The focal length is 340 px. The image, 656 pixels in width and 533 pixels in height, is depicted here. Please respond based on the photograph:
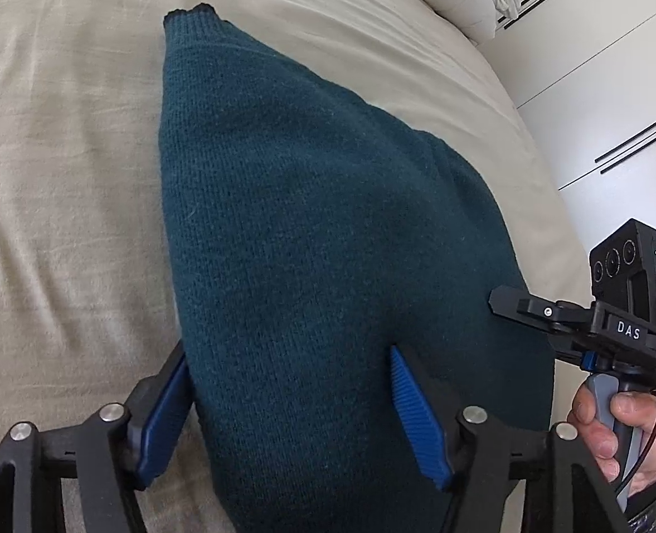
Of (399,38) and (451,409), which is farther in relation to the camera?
(399,38)

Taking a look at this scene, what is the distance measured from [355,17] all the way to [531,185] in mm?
416

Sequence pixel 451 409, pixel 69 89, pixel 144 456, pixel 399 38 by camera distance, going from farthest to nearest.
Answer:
pixel 399 38 > pixel 69 89 > pixel 451 409 > pixel 144 456

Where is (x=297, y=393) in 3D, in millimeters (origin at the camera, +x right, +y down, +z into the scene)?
(-8, 38, 97)

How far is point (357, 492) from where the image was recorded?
0.317ft

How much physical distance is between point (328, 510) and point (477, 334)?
0.367ft

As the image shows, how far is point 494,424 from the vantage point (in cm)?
7.2

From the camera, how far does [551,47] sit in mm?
1250

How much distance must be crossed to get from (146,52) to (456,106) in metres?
0.398

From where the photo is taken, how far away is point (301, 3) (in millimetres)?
269

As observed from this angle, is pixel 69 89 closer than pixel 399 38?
Yes

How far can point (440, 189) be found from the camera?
0.655 ft

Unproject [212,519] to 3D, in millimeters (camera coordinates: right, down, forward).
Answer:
(-36, 87, 89)

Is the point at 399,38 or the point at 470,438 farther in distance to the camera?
the point at 399,38

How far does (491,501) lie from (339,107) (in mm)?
169

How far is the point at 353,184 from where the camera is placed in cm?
13.6

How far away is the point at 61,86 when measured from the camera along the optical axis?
10.1 cm

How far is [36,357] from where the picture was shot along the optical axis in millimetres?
73

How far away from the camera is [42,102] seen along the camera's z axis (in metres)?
0.094

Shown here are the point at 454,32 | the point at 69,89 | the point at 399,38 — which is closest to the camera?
the point at 69,89

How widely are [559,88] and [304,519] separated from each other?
1949 mm

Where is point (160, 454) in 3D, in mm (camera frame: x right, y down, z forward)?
(-39, 45, 66)
